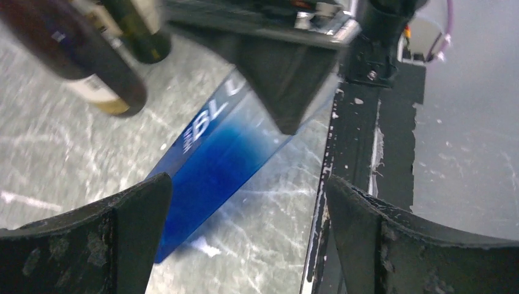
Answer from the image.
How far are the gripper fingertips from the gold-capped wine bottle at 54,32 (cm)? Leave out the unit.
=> 25.4
